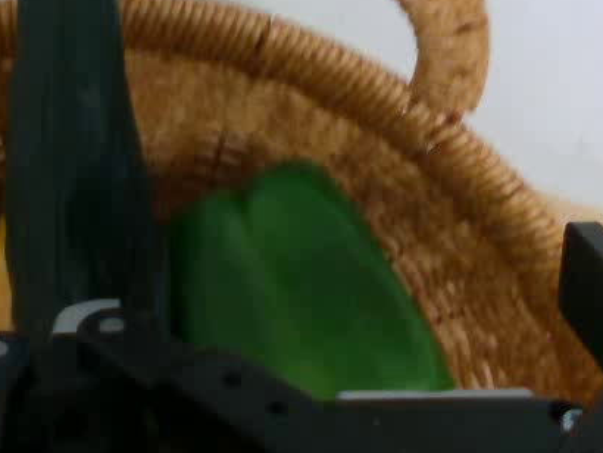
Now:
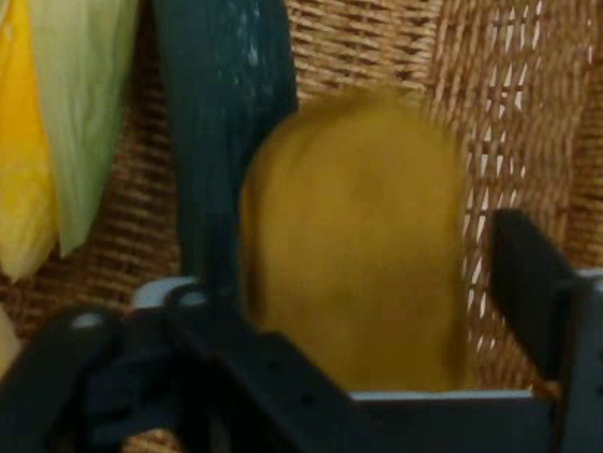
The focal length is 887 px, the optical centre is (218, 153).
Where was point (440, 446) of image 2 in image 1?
on the gripper
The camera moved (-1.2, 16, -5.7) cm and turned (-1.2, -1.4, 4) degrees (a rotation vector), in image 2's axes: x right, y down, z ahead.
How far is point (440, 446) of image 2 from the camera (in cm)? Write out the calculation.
In image 1: it moves with the camera, so can't triangulate
Estimated depth ~ 10.9 cm
